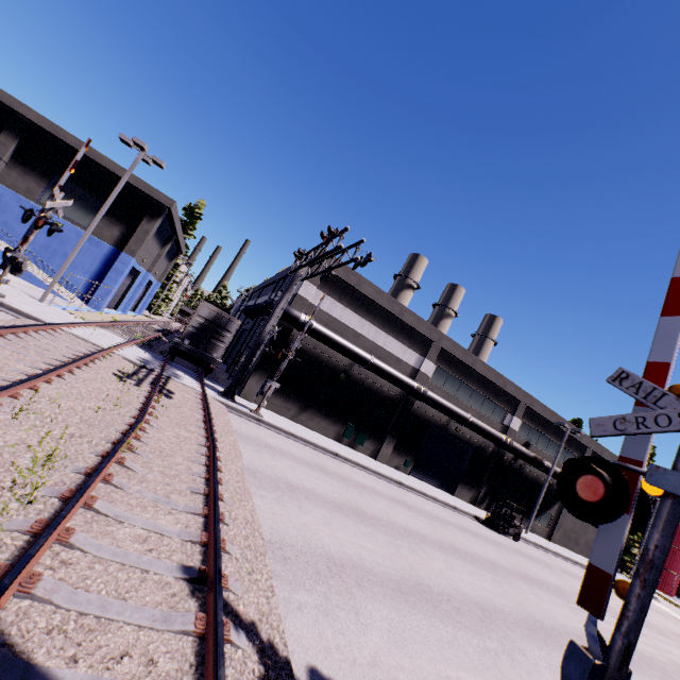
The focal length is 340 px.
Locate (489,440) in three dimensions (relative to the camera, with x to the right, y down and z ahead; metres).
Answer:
(12.20, 8.20, 27.78)

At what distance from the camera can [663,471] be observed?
359 cm

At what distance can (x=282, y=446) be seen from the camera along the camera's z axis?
15445mm

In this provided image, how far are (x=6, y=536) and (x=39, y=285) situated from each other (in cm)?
2597

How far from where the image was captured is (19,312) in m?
13.8

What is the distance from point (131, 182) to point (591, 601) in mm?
33633

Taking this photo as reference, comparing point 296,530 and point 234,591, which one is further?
point 296,530

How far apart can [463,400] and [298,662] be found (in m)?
26.1

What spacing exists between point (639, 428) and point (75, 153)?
35.9 meters

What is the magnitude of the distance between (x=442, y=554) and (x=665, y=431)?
10791 millimetres

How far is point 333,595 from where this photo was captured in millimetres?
6289

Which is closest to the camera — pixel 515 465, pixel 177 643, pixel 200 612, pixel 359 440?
pixel 177 643

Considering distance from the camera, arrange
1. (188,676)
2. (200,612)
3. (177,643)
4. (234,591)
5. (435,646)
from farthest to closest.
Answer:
(435,646)
(234,591)
(200,612)
(177,643)
(188,676)

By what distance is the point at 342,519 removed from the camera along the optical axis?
10.4 metres

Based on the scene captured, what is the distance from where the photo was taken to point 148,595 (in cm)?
402

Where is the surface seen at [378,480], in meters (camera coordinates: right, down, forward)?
(2.22, 8.07, 19.48)

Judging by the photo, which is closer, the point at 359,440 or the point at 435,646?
the point at 435,646

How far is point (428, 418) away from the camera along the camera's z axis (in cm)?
2677

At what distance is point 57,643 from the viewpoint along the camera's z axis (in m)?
3.05

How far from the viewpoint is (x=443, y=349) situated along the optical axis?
88.0 feet

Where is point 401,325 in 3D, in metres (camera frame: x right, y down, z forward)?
(4.55, -1.07, 25.33)

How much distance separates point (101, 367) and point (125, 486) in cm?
797

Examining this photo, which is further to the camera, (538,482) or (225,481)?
(538,482)
